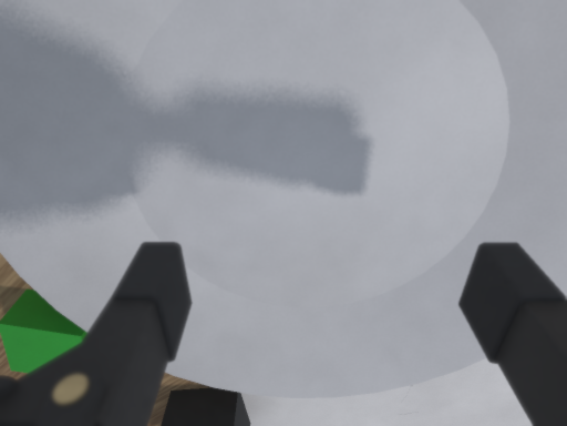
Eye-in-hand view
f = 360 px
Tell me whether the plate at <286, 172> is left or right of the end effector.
left
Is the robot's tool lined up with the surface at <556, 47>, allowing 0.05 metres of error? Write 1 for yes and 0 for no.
0
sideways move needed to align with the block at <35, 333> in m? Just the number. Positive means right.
-0.118
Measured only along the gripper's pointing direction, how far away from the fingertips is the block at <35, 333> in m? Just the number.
0.033
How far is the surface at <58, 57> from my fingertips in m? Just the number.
0.098
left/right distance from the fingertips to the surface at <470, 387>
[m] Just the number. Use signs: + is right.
+0.096
